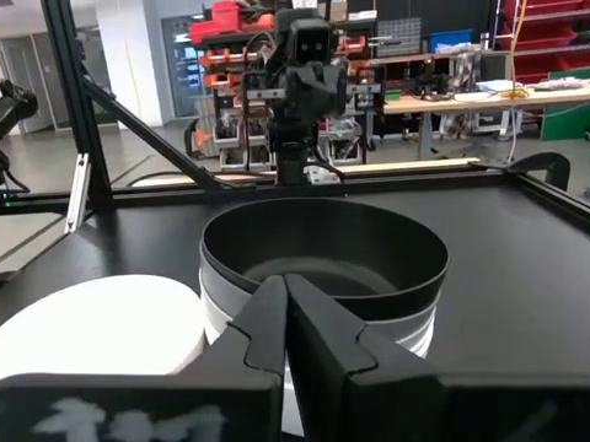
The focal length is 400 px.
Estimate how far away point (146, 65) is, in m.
4.90
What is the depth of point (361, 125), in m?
2.28
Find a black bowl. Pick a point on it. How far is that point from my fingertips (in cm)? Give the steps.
Where the fingertips would meet: pixel (283, 290), depth: about 10.9 cm
Black bowl: pixel (371, 257), depth: about 31.7 cm
Forward = object depth - fingertip depth = 31.7 - 10.9 = 20.8 cm
Right of the fingertips: about 9.1 cm
Down from the fingertips: about 0.9 cm
Distance = sqrt(forward^2 + right^2 + down^2) = sqrt(20.8^2 + 9.1^2 + 0.9^2) = 22.7 cm
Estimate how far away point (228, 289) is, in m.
0.23
